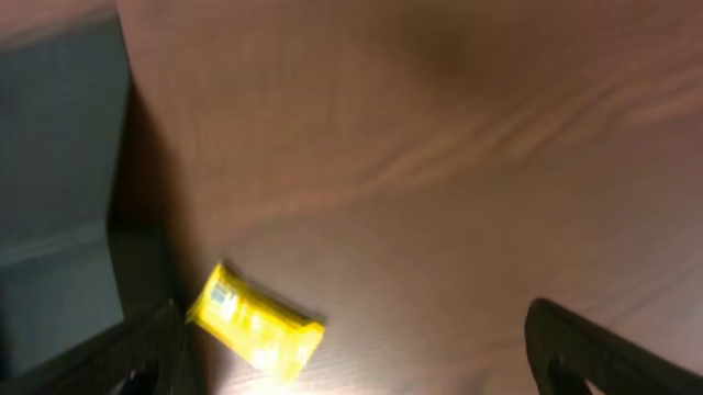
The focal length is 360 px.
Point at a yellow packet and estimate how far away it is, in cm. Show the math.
Pixel: (275, 338)
Opposite edges: (201, 293), (309, 357)
Span in the image = √((309 - 201)² + (357 - 293)²) = 126 px
Actual span ≈ 11.6 cm
Distance from the camera = focal length · actual span / span in the image = 360 · 11.6 / 126 = 33.1 cm
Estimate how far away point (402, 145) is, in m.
0.34
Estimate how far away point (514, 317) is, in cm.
32.6
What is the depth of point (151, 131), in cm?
36.2
